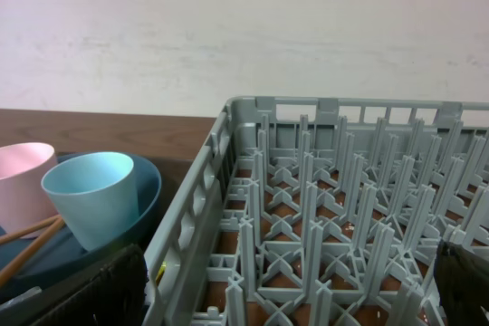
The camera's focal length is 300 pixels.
forward distance from fingertips along the gripper's axis to the pink cup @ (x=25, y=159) ... 21 centimetres
the wooden chopstick @ (x=11, y=268) forward offset from fingertips along the gripper's axis ... 10 centimetres
L/R of the wooden chopstick @ (x=11, y=268) w.r.t. gripper ... Left
lateral correction for the pink cup ... Left: 28 centimetres
